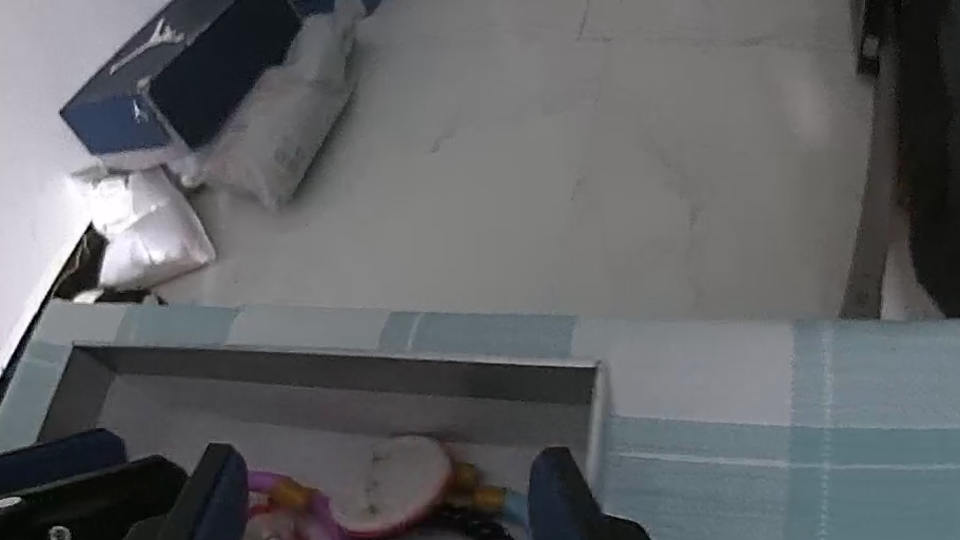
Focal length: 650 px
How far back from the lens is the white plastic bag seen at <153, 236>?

94.9 cm.

